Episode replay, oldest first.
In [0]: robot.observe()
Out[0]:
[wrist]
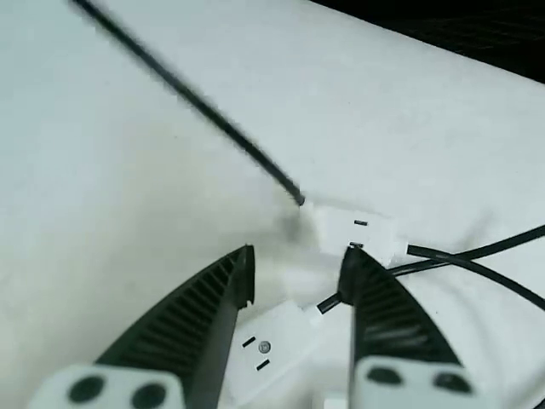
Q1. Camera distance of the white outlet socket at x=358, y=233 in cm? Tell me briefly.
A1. 20.6cm from the camera.

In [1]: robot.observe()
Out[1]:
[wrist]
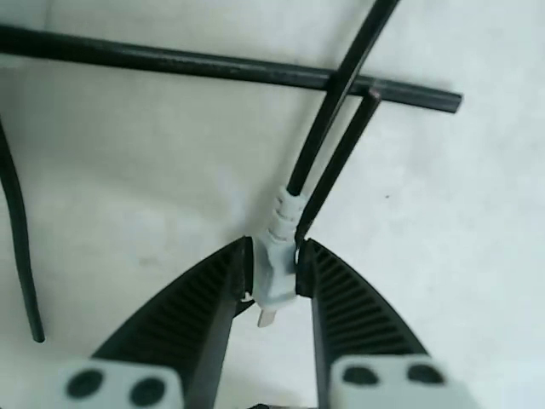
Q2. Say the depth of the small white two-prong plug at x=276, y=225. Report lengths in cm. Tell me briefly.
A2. 12.6cm from the camera.

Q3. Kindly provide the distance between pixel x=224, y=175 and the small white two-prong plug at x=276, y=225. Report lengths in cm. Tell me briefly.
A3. Straight line: 2.4cm.

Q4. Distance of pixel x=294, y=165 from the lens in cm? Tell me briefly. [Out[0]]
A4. That's 24.6cm.

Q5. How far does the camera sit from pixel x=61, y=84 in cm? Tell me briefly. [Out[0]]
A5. Somewhere near 28.0cm.

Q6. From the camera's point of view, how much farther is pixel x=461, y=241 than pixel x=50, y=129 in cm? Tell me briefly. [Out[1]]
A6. About 2.4cm.

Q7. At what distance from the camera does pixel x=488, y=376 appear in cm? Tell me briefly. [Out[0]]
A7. Estimated at 19.3cm.

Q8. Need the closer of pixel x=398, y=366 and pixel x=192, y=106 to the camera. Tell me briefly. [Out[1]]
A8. That would be pixel x=398, y=366.

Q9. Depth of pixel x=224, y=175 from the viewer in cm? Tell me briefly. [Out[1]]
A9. Looks like 12.3cm.

